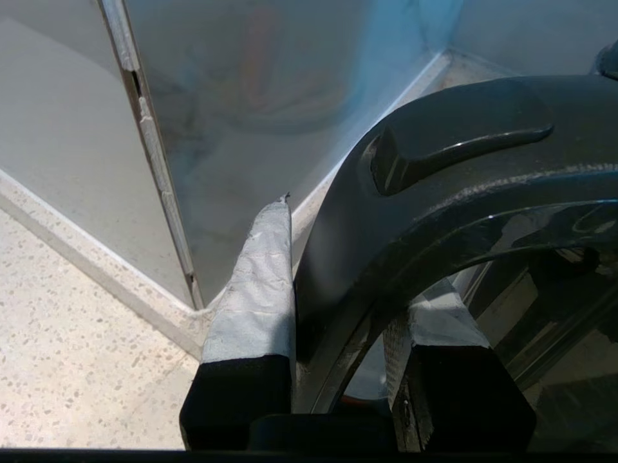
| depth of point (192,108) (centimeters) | 16 |
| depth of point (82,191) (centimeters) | 24 |
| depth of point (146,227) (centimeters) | 21 |
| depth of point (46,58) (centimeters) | 16 |
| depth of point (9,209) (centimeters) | 34 |
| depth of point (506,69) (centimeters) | 44 |
